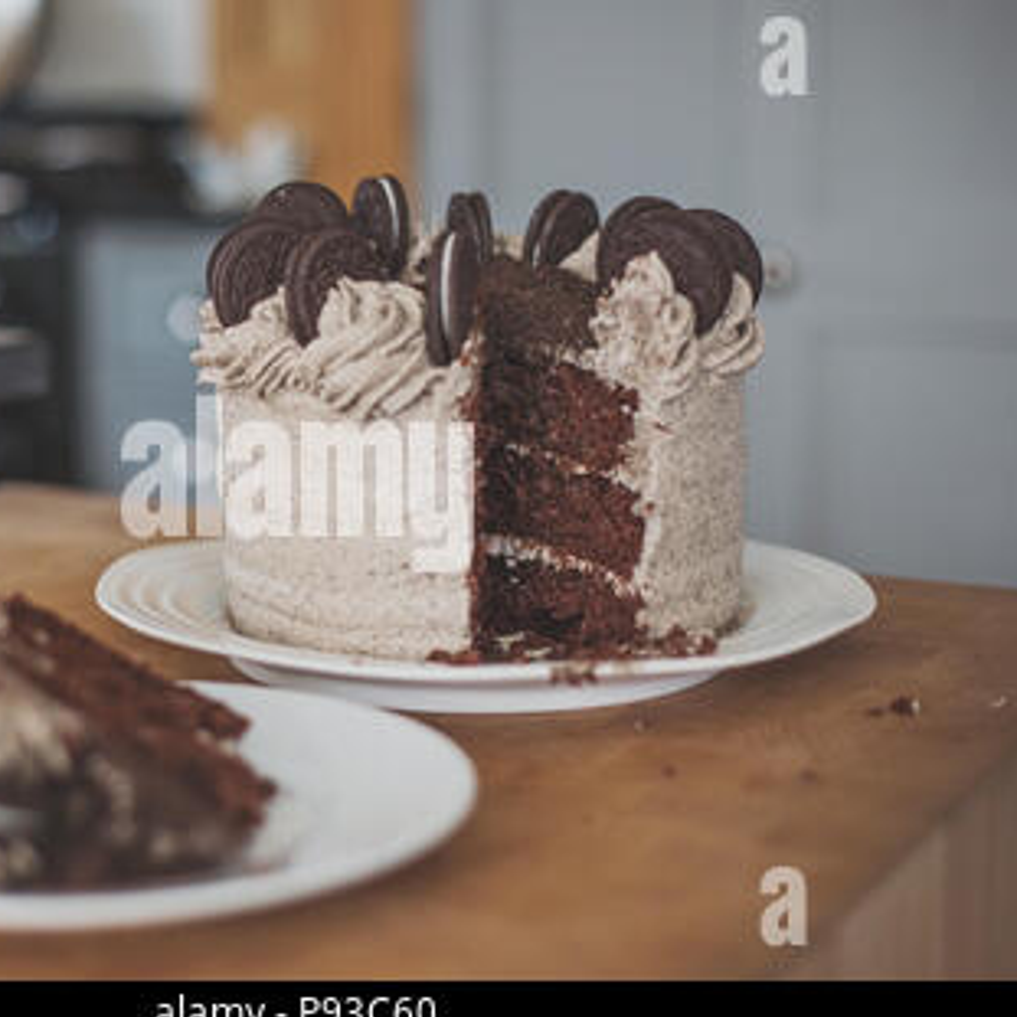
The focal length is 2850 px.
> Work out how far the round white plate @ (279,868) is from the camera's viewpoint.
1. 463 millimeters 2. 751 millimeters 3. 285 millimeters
2
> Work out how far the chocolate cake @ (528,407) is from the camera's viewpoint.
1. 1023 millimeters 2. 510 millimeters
1
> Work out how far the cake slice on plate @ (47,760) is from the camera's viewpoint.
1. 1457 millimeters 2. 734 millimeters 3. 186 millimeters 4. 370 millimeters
2
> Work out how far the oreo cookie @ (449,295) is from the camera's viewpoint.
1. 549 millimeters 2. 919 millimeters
2
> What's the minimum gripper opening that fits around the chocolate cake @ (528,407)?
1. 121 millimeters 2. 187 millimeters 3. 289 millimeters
2
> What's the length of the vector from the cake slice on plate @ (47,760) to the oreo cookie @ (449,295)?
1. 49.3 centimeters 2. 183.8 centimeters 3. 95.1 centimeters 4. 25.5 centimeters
4
